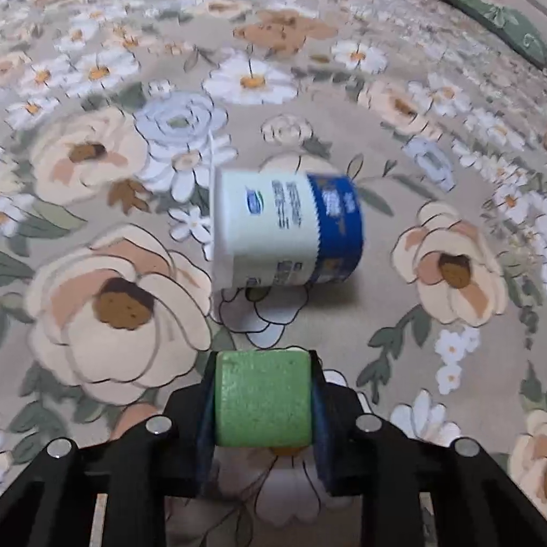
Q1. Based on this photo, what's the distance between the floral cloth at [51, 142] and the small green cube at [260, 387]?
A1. 21.5 cm.

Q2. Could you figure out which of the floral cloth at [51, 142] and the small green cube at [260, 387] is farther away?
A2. The floral cloth.

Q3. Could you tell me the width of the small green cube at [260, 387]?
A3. 2.8 cm.

